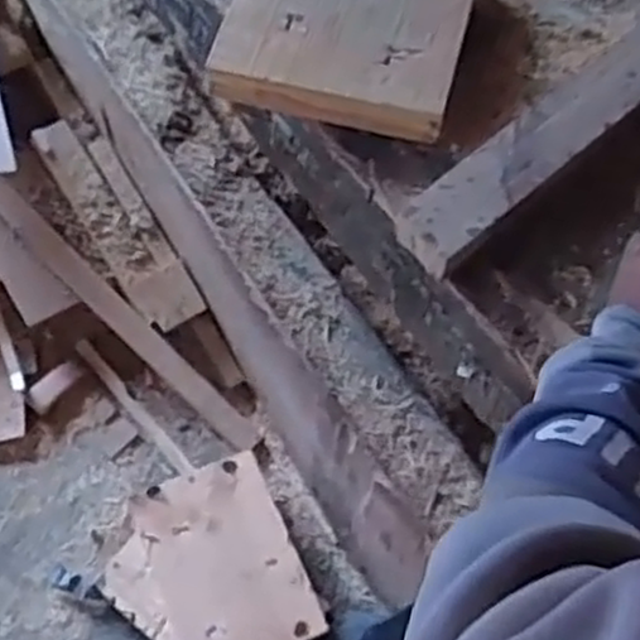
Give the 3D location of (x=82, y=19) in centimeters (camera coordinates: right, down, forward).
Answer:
(-33.9, -42.7, 136.8)

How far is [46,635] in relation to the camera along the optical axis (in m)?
1.328

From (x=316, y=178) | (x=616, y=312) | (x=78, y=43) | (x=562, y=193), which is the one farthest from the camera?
(x=78, y=43)

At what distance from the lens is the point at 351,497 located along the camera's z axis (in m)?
1.221

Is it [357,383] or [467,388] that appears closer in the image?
[467,388]

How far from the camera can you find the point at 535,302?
2.567ft

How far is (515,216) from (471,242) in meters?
0.049

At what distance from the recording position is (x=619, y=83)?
850 mm

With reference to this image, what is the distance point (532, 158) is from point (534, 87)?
11.3 cm

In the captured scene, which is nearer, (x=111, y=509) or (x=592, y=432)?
(x=592, y=432)

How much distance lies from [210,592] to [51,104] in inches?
30.96

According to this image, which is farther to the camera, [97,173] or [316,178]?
[97,173]

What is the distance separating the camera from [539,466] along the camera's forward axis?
459 millimetres

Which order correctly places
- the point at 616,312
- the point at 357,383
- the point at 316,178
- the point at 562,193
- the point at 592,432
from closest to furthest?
1. the point at 592,432
2. the point at 616,312
3. the point at 562,193
4. the point at 316,178
5. the point at 357,383

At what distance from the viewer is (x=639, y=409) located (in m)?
0.510

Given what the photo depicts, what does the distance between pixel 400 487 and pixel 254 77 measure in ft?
1.559

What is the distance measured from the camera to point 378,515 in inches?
45.96

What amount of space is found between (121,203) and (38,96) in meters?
0.224

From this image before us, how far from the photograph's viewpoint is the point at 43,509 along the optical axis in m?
1.403

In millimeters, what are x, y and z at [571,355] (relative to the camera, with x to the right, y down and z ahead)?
(141, 20, 560)

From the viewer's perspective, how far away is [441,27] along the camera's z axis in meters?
0.862

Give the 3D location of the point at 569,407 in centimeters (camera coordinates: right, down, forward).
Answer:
(12.9, 4.5, 51.2)

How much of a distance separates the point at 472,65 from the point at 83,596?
90.0 cm
